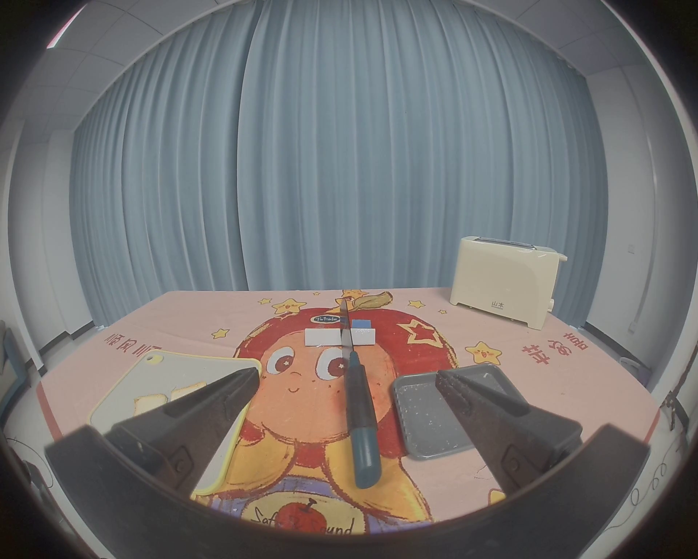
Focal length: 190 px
### Give me the depth of the knife @ 358,416. (in cm)
Approx. 13 cm

### How much distance lies between the toaster @ 504,280 and the small white block @ 319,337, point to point (cm)?
Approx. 38 cm

### Which has more distance from the camera: the toaster @ 504,280 or the shallow grey tray @ 437,418?
The toaster

### Depth comparison between the surface at 375,211 and the small white block @ 319,337: which is farther?
The surface at 375,211

### Could you estimate how far the surface at 488,282 is from the camera (cm)?
Approx. 34 cm

### The surface at 261,323 or the surface at 492,174, farther from camera?
The surface at 492,174

### For the log: distance between the surface at 509,258 and the shallow grey tray @ 437,418 (cm)?
Approx. 32 cm

### From the camera's point of view, is the surface at 509,258 or the surface at 285,248 farther away?
The surface at 285,248

